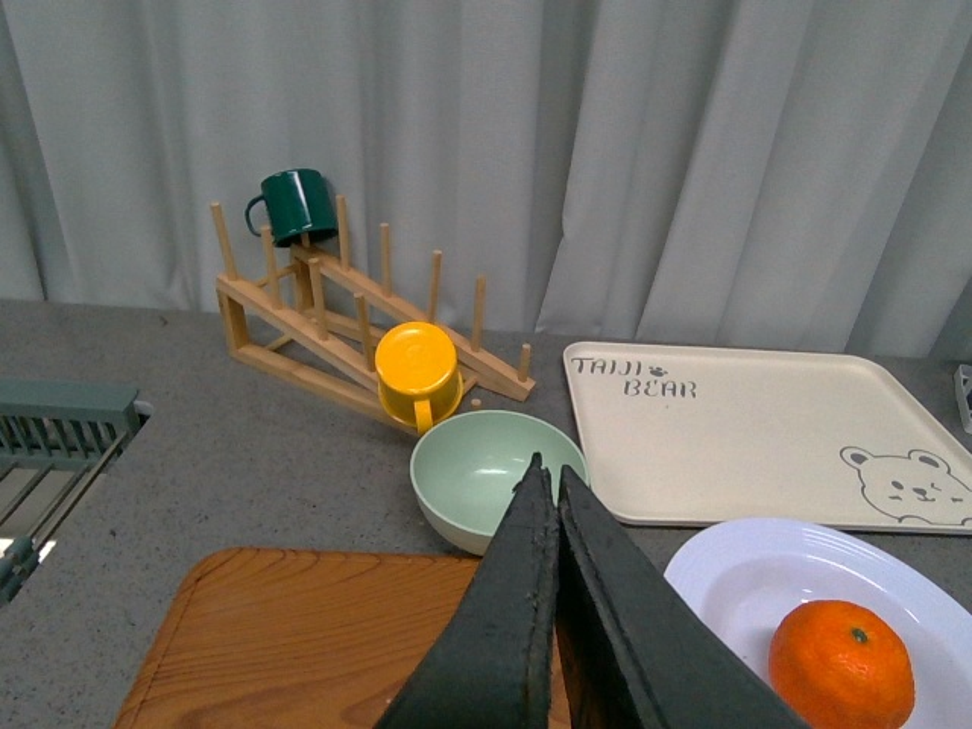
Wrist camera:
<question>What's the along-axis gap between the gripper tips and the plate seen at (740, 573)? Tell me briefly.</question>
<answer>Looks like 226 mm.</answer>
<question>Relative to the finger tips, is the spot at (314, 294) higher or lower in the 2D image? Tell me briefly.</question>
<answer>The spot at (314, 294) is higher in the 2D image.</answer>
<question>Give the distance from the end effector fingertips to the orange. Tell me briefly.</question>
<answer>329 mm, roughly.</answer>
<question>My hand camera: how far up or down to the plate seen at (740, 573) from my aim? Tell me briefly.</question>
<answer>About 276 mm down.</answer>
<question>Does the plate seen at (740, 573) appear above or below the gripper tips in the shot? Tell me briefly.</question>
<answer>In the shot, the plate seen at (740, 573) is below the gripper tips.</answer>
